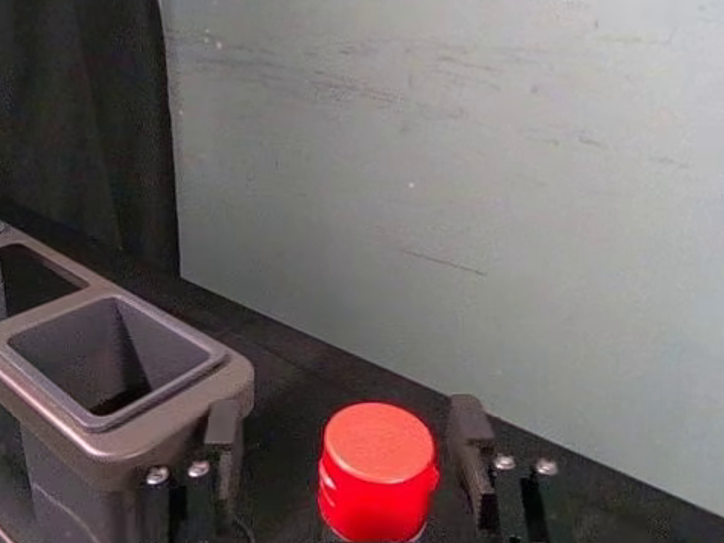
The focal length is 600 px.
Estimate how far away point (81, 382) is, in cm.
22.9
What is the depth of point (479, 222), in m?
0.704
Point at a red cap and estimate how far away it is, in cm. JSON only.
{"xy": [377, 473], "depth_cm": 14.6}
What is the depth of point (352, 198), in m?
0.804
